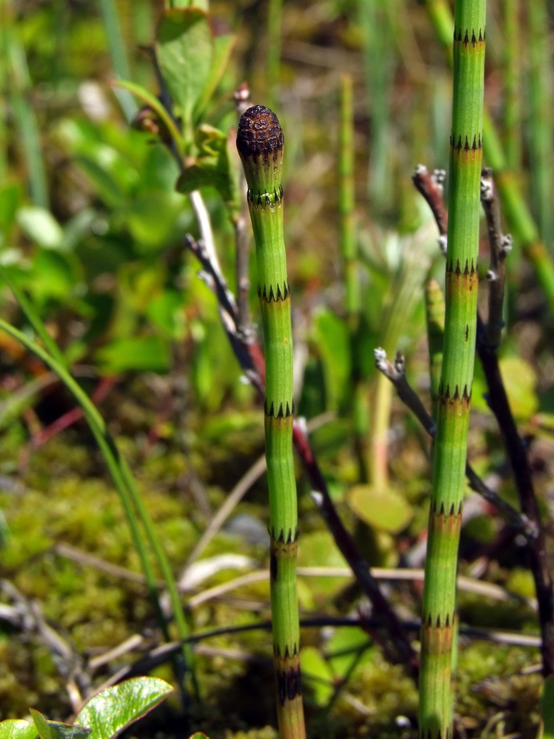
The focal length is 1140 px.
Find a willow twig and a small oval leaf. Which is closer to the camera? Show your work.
Willow twig: pixel (312, 472), depth ≈ 22.9 cm
Small oval leaf: pixel (380, 508), depth ≈ 28.2 cm
Comparison: 22.9 < 28.2
Closer to the camera: willow twig
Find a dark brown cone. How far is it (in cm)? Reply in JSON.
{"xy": [259, 134], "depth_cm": 17.0}
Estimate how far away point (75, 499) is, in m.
0.34
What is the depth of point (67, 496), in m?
0.34
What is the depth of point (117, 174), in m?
0.37
